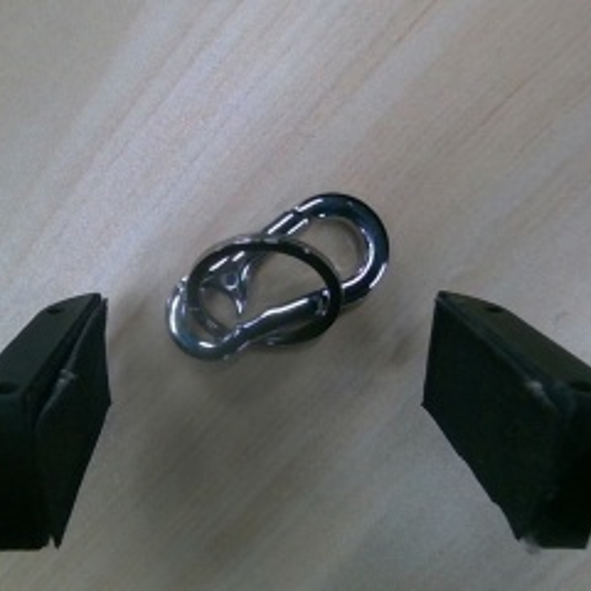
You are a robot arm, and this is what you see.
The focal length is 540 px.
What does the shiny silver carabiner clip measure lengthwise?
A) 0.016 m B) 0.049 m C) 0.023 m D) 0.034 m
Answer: B
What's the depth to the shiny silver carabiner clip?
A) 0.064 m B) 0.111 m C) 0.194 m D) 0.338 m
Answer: B
